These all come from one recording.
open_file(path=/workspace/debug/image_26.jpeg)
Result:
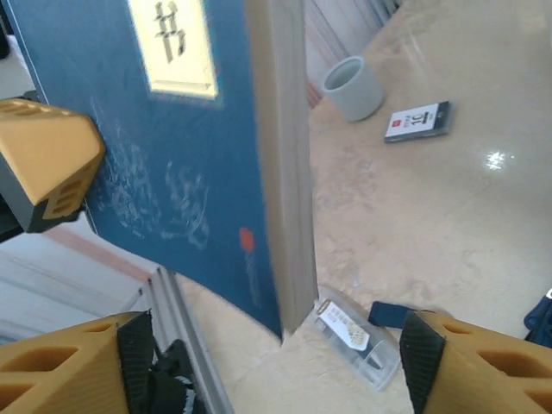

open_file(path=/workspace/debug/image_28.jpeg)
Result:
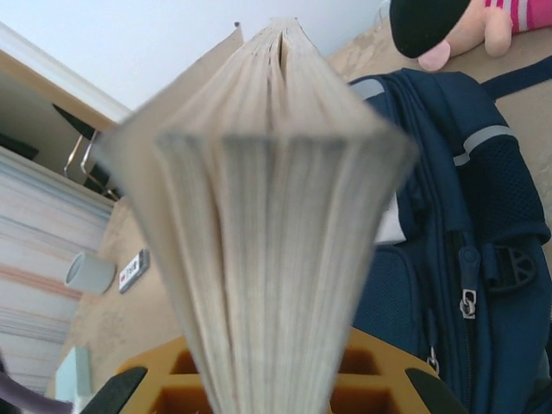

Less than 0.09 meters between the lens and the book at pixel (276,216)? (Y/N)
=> Y
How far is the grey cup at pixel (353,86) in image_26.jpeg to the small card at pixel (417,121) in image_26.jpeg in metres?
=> 0.108 meters
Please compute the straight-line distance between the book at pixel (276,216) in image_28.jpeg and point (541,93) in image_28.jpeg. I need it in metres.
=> 0.353 meters
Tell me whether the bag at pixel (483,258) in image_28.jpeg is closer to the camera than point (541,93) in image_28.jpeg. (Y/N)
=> Y
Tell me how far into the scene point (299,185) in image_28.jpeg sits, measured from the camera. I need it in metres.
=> 0.052 meters
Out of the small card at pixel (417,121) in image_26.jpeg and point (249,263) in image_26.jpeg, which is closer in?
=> point (249,263) in image_26.jpeg
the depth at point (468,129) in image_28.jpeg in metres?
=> 0.267 meters
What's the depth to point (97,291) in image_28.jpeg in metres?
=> 0.713 meters
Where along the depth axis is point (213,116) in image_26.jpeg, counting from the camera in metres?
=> 0.085 meters
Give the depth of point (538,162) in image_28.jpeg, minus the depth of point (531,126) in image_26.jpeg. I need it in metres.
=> -0.087 meters
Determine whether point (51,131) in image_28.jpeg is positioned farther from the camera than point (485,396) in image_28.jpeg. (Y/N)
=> Y
